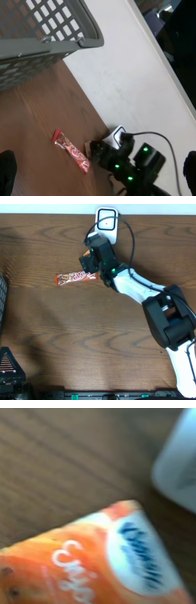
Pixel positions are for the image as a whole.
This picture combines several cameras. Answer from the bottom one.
ok so the spot at column 167, row 458 and the spot at column 81, row 455, which one is further away from the camera in this shot
spot at column 81, row 455
Where along the depth axis is the spot at column 20, row 522, counting from the camera? Use mm. Digits only.
155
Does the gap between the lens and the spot at column 48, row 469 exceed 320 mm?
no
